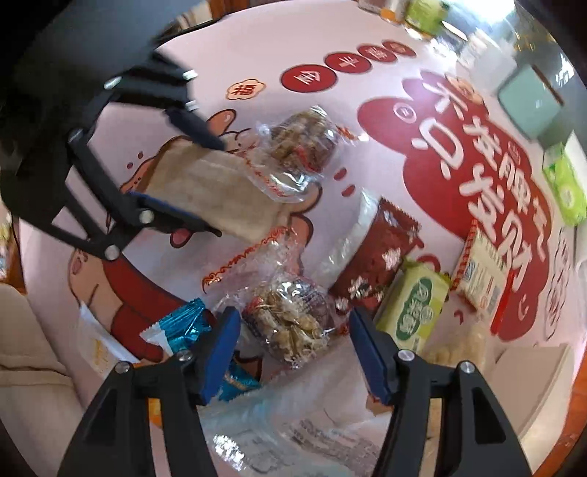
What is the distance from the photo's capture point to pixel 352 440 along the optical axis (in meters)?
0.094

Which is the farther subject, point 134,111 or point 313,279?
point 134,111

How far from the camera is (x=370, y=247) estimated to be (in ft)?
0.446

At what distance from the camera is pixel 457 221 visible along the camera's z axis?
155 millimetres

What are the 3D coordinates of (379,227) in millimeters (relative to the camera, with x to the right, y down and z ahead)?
(55, -16, 136)

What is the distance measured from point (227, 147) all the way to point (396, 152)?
14.1 cm

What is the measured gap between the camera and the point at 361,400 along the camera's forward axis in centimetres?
9.9

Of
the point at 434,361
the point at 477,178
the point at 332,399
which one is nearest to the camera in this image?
the point at 332,399

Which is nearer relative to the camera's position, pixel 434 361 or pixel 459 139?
pixel 434 361

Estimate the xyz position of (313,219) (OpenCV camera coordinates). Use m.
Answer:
(0.013, -0.022, 0.153)

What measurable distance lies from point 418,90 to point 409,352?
0.277 meters

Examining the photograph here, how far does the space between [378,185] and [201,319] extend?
0.504 feet

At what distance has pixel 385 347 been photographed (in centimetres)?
7.8

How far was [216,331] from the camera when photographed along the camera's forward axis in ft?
0.286

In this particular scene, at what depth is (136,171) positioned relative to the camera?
16.0cm

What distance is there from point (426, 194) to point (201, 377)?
193 millimetres

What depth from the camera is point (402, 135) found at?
0.169 metres
